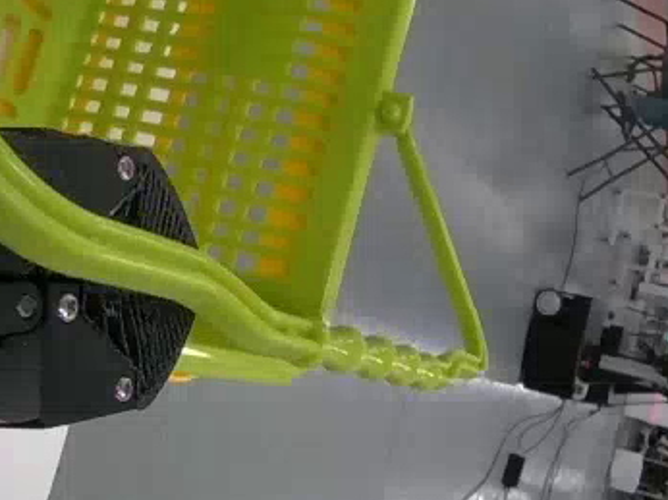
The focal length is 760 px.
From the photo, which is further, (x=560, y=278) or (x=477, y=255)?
(x=560, y=278)

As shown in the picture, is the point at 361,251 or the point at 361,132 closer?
the point at 361,132

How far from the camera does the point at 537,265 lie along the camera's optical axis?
4138 millimetres

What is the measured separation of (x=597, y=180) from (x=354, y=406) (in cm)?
325.6

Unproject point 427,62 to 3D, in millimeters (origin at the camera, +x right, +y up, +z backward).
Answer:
(316, 626, -2543)

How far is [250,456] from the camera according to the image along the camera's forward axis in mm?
2028

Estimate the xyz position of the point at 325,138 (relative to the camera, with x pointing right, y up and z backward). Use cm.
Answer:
(-0.3, 5.3, -37.0)

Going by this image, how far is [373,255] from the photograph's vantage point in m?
2.429

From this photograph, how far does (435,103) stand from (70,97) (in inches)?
90.82

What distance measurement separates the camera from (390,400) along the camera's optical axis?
2.738 metres

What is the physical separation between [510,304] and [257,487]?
2.092m

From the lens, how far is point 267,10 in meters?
0.397

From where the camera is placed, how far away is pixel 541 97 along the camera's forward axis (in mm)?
3673

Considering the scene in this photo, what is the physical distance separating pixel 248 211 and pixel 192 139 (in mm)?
51

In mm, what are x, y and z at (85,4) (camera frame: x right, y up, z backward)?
(-128, 129, -428)

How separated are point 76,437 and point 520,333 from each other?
3003mm

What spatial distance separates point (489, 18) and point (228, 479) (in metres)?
1.975

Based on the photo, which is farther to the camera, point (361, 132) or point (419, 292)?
point (419, 292)

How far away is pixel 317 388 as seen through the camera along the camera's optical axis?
227.1 centimetres

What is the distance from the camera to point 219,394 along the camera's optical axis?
1.864m

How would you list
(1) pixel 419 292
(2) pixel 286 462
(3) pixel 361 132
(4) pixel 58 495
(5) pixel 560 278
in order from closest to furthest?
1. (3) pixel 361 132
2. (4) pixel 58 495
3. (2) pixel 286 462
4. (1) pixel 419 292
5. (5) pixel 560 278

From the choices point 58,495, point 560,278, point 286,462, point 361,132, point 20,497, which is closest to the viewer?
point 361,132

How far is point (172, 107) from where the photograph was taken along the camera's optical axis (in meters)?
0.404
